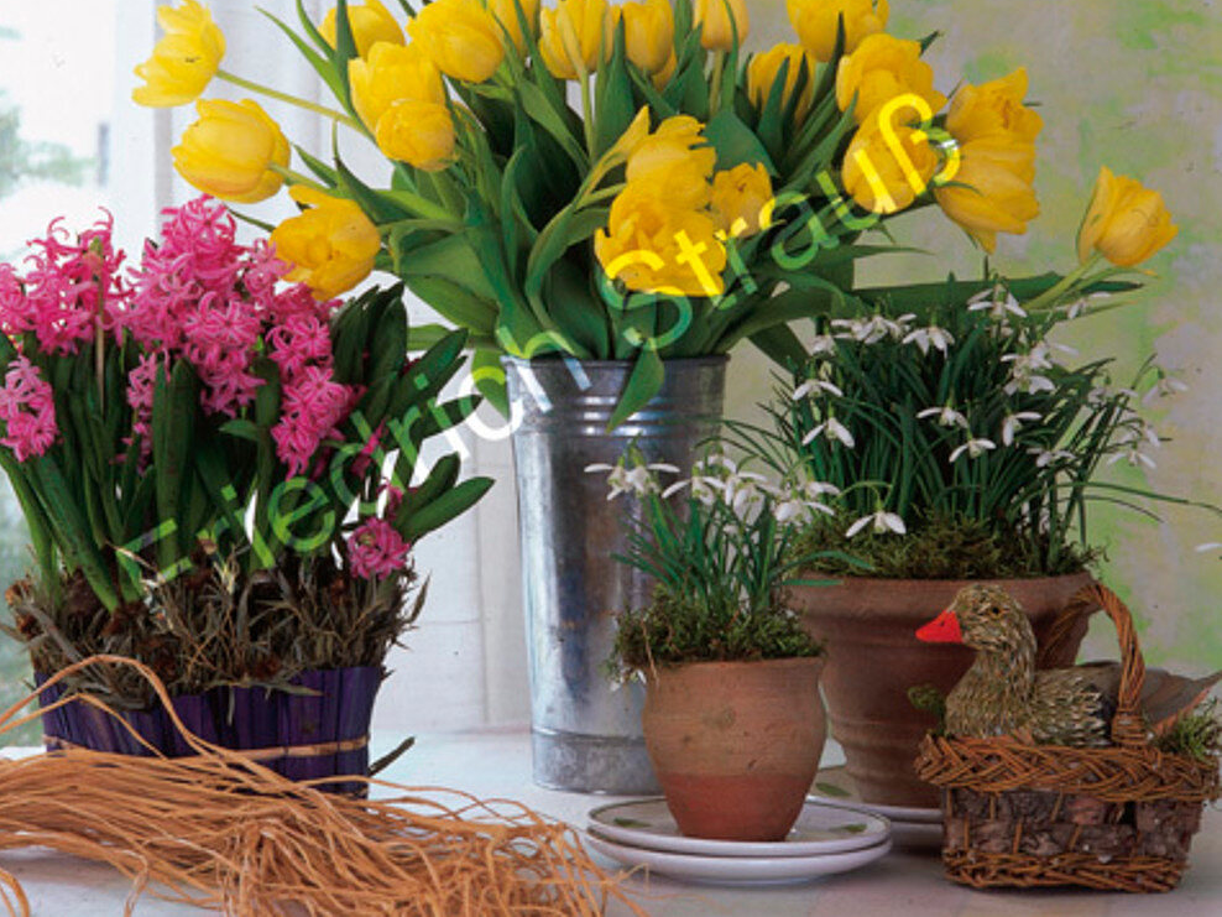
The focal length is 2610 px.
how far away is the bouquet of yellow tulips seen at [617, 160] from the camera in this shot
[m] Digits only. 1.55
is the terracotta pot seen at [899, 667] closer than 2 m to the camera
Return a boolean. True
The purple wicker basket seen at [243, 724] — depth, in m? Digits only. 1.42
Depth reading at the white ceramic saucer seen at [735, 864], in m? Digits only. 1.38
